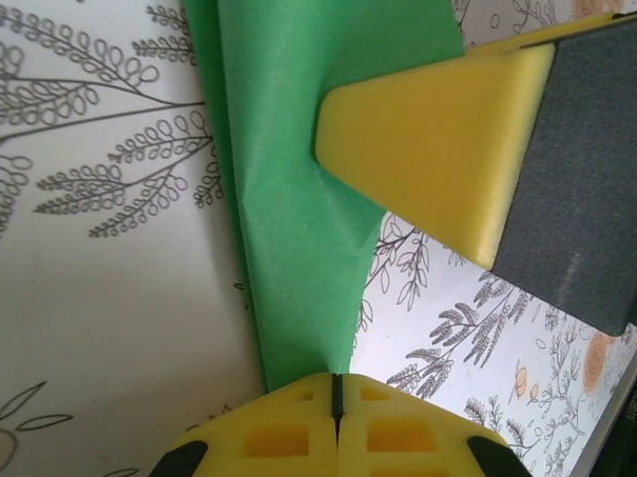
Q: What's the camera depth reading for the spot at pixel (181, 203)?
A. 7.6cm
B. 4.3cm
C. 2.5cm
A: A
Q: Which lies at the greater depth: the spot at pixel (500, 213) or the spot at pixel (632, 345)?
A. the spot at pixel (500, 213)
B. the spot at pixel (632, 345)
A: B
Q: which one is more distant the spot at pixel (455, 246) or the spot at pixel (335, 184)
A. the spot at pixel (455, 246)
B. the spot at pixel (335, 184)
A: B
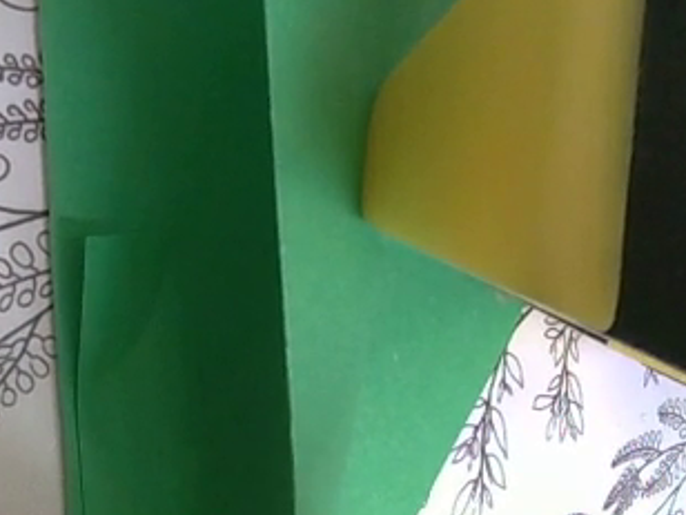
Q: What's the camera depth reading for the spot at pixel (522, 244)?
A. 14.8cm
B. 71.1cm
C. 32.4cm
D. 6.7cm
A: D
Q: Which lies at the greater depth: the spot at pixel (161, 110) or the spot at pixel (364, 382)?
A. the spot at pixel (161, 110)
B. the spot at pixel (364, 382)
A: B
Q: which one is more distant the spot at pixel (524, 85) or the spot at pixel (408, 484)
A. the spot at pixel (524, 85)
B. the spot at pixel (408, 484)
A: B
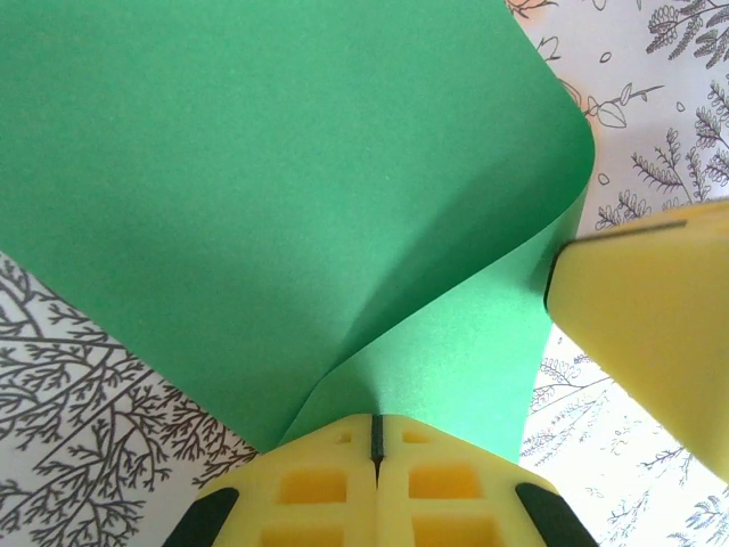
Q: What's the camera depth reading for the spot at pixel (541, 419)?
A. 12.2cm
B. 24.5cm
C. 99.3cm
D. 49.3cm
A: A
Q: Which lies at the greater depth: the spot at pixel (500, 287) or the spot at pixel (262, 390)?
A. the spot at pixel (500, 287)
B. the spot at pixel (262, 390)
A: A
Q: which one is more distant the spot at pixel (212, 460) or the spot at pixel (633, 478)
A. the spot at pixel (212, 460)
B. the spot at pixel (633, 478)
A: B
